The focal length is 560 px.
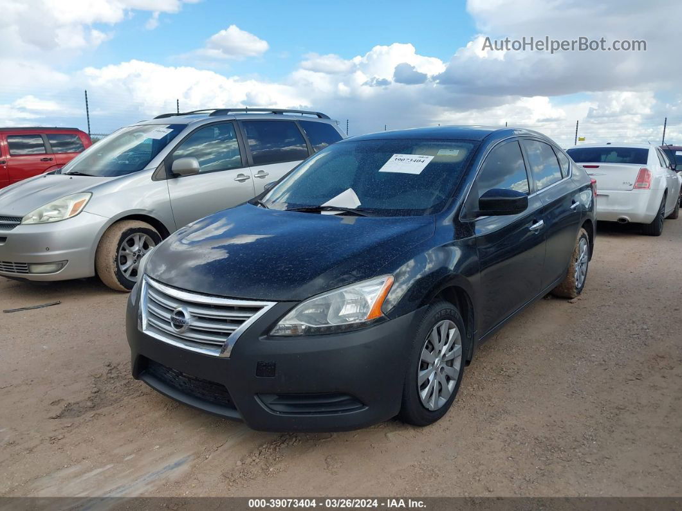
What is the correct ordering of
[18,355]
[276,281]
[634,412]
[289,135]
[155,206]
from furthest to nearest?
[289,135]
[155,206]
[18,355]
[634,412]
[276,281]

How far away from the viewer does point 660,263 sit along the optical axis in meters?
7.16

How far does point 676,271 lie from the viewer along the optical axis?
666 cm

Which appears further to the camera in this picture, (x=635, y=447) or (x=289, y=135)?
(x=289, y=135)

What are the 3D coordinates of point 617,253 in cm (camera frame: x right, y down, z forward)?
(388, -3, 780)

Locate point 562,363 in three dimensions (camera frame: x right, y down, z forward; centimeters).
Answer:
(159, 78, 399)

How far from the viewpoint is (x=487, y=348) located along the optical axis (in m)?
4.28

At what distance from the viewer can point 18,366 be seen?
4.00 meters

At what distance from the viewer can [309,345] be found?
2553 mm

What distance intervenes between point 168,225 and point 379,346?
4.00m

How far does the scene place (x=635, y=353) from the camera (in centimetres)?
416

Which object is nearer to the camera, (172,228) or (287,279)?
(287,279)

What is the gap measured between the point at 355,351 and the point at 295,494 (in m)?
0.71

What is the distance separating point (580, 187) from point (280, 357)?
3865 mm

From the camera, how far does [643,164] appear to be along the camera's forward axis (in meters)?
8.98

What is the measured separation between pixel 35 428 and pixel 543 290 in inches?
148

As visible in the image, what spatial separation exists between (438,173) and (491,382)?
1.43 m

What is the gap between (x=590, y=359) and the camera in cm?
405

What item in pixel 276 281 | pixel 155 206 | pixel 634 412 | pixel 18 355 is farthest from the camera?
pixel 155 206

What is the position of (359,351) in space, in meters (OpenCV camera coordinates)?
(0.09, 0.45, 2.58)

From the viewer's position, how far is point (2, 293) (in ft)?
19.3

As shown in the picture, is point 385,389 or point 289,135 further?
point 289,135

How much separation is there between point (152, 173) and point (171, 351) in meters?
3.57
